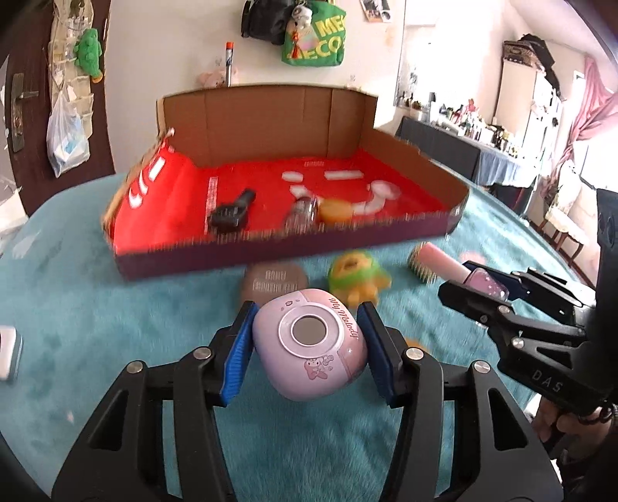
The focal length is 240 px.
Between the box at pixel (290, 251) and the point at (500, 252), the lens is nearest to the box at pixel (290, 251).
Between the point at (208, 300) and the point at (297, 66), the lens is nearest to the point at (208, 300).
Between the point at (189, 100) and the point at (486, 207), the lens is nearest to the point at (189, 100).
Between the point at (391, 365) and the point at (460, 333), the lens is nearest to the point at (391, 365).
